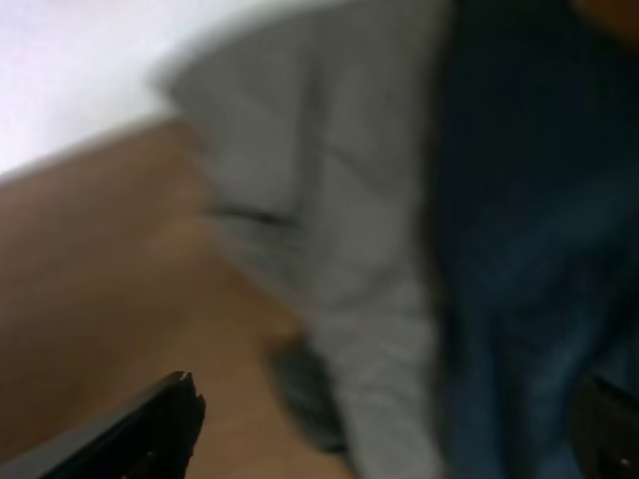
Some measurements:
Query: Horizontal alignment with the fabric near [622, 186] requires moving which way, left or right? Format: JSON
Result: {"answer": "right"}
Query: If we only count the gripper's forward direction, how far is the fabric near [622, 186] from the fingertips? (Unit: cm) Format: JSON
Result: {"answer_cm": 17.4}
